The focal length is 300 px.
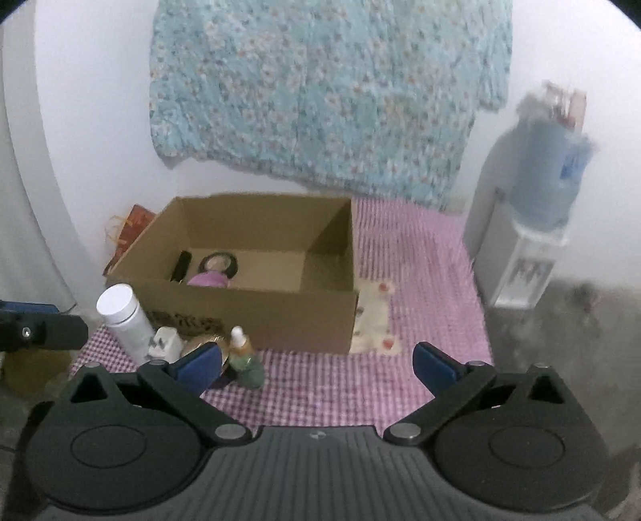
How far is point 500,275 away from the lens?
3.281 ft

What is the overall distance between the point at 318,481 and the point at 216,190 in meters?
1.339

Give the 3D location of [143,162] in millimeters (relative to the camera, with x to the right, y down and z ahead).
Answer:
(-709, -448, 996)

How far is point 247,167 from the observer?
1.143 m

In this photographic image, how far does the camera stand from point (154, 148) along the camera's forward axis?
1.046 m

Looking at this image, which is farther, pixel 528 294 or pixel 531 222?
pixel 528 294

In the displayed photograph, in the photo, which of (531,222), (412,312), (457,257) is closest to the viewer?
(412,312)

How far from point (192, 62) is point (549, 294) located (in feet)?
6.041

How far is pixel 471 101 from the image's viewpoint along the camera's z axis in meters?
0.823

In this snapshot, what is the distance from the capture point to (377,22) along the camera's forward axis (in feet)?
2.325

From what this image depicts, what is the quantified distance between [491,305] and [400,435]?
123.9cm

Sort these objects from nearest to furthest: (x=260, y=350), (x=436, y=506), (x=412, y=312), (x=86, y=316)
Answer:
(x=436, y=506), (x=260, y=350), (x=412, y=312), (x=86, y=316)

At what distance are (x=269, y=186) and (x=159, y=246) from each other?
83.3 cm

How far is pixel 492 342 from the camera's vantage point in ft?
3.099

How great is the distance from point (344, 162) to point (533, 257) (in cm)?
79.4

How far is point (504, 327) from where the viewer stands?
3.266 ft

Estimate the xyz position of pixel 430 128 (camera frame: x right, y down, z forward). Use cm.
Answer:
(39.6, -51.4, 92.1)

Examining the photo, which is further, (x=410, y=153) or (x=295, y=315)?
(x=410, y=153)

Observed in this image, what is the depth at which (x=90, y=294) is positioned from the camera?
2.975 ft

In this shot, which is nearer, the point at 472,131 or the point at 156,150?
the point at 472,131

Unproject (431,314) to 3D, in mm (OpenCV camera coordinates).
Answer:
(167, 60, 418)

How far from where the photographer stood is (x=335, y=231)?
1.614 feet

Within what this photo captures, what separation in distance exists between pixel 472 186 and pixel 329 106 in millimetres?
625
